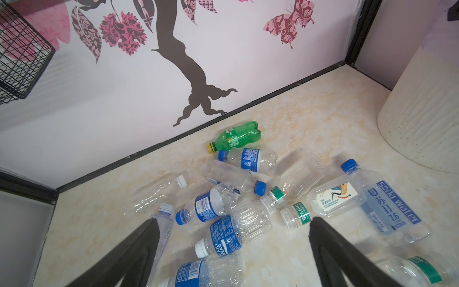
In the camera view, is neither 'the gripper is right of the white cap at pixel [199, 247]' nor 'the white cap at pixel [199, 247] is left of the gripper' false?
yes

As the wrist camera sees it, which direction, right or left, takes the gripper away from contact with the white cap at pixel [199, 247]?
right

